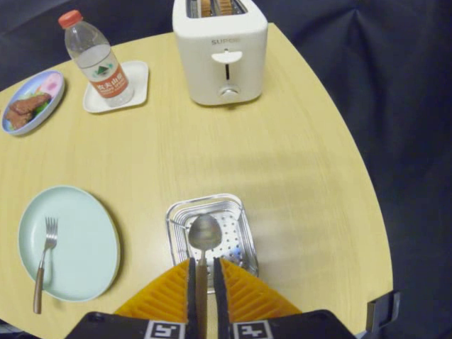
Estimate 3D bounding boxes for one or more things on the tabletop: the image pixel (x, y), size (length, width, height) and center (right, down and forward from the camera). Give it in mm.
light green plate: [84, 262], [211, 206, 18], [-248, 139, 261] mm

